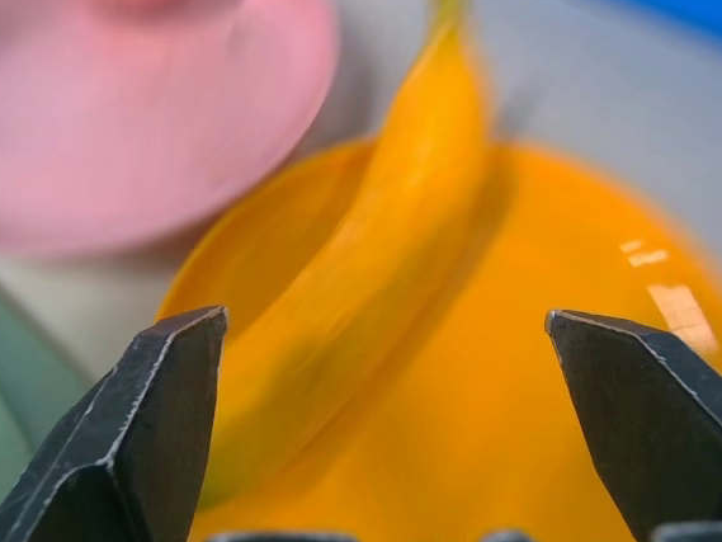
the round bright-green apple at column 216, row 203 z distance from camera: not in view
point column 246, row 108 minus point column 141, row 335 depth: 143 mm
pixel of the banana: column 383, row 257
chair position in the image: chair not visible
